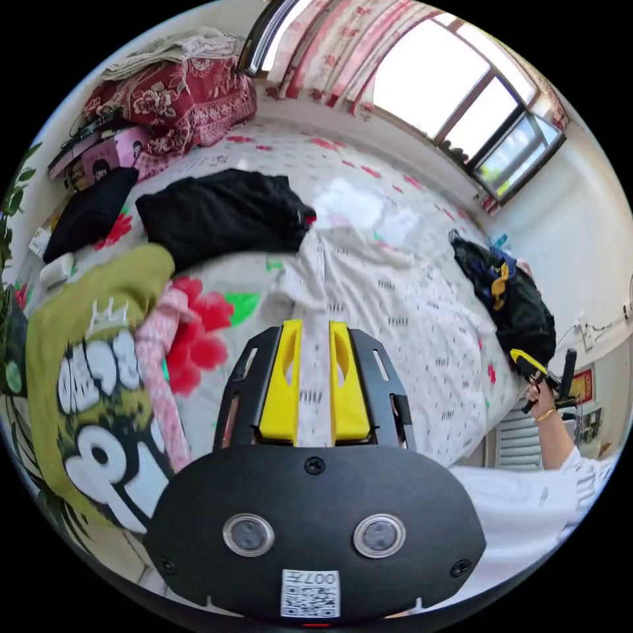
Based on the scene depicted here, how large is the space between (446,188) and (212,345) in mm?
2674

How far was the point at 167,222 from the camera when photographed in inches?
11.72

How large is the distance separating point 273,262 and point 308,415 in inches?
13.78

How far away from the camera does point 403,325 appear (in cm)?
48.3

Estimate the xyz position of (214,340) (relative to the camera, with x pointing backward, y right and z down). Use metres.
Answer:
(-0.314, -0.197, 0.037)

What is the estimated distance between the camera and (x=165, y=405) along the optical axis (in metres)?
0.194

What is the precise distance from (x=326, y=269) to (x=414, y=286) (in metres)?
0.324

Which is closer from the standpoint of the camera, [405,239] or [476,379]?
[476,379]

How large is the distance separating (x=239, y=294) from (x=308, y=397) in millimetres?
252

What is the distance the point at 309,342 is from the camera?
1.239ft

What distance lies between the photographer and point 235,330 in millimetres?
336

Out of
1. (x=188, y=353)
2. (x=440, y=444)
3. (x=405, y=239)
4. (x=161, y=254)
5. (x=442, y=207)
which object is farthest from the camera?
(x=442, y=207)

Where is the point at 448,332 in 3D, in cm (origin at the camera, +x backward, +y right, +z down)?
(-54.4, 43.8, 4.0)

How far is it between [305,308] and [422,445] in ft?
1.445

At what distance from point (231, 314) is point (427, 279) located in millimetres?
671

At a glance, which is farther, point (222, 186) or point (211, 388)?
point (222, 186)

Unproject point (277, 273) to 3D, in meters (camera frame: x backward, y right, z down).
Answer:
(-0.421, -0.100, -0.112)

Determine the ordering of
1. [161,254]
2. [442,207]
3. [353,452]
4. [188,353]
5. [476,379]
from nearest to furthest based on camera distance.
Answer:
1. [353,452]
2. [161,254]
3. [188,353]
4. [476,379]
5. [442,207]

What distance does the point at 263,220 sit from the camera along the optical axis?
1.344ft

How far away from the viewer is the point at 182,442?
7.82 inches

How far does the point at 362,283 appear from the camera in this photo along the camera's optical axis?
0.496m

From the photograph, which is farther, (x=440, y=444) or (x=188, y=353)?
(x=440, y=444)

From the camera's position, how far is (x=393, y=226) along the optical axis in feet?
2.392
